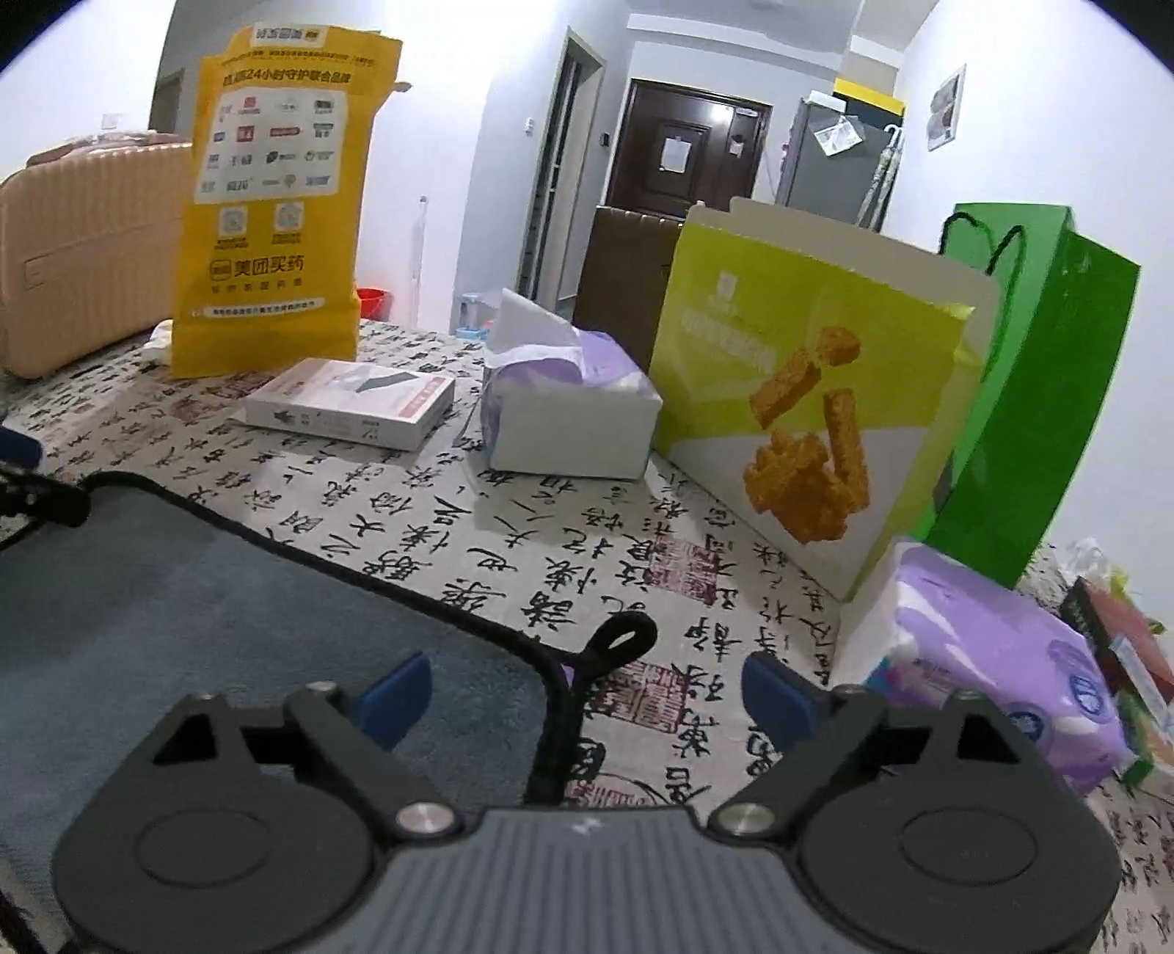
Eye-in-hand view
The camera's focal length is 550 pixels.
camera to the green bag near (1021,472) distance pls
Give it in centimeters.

approximately 26.4 centimeters

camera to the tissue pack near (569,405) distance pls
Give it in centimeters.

approximately 31.7 centimeters

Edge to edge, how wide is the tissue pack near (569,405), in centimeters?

approximately 10.5 centimeters

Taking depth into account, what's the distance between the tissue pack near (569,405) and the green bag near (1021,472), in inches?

approximately 11.5 inches

